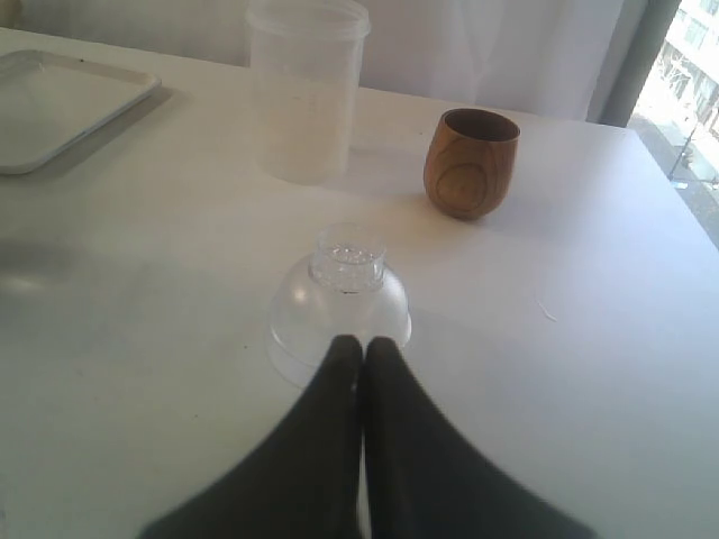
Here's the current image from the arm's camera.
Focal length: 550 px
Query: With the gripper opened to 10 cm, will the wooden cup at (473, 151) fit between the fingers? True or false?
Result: True.
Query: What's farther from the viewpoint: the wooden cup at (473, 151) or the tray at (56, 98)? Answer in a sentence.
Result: The tray is farther.
